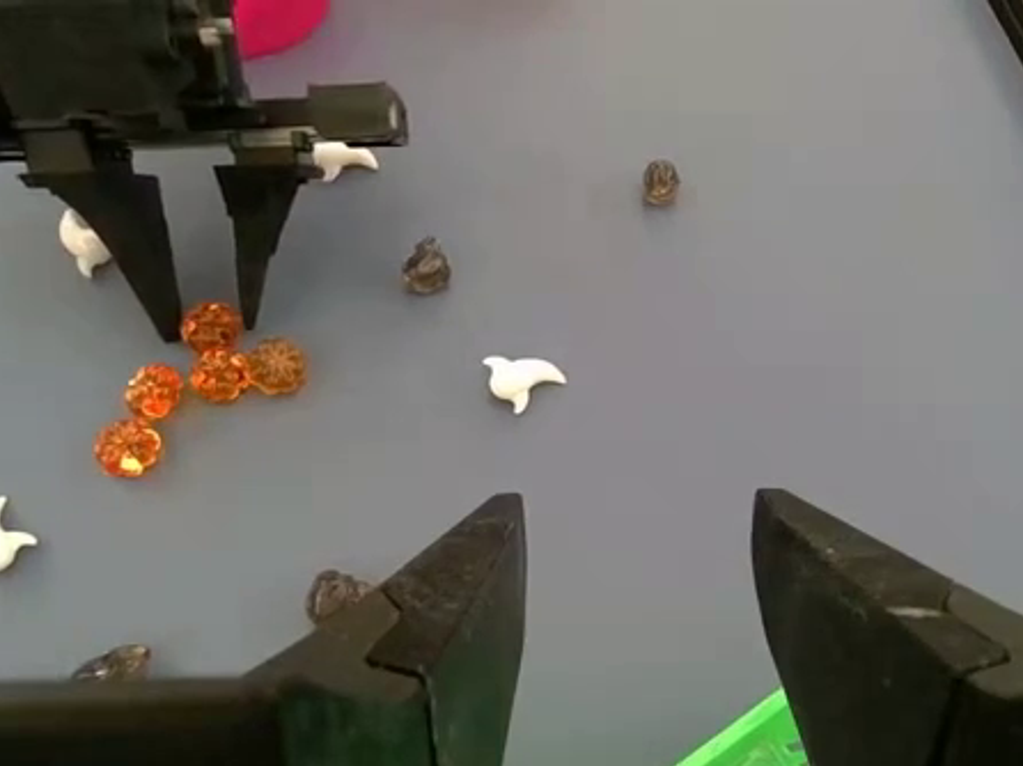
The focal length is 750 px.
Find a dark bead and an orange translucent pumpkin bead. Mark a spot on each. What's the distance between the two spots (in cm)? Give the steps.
Dark bead: at (118, 663), depth ≈ 25.3 cm
Orange translucent pumpkin bead: at (276, 363), depth ≈ 30.5 cm
Gap across the image ≈ 11.1 cm
Depth gap = 30.5 - 25.3 = 5.2 cm
Straight-line distance = √(gap across the image² + depth gap²) = √(11.1² + 5.2²) = 12.3 cm
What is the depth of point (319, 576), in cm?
26.8
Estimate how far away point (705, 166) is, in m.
0.376
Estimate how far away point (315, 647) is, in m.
0.065
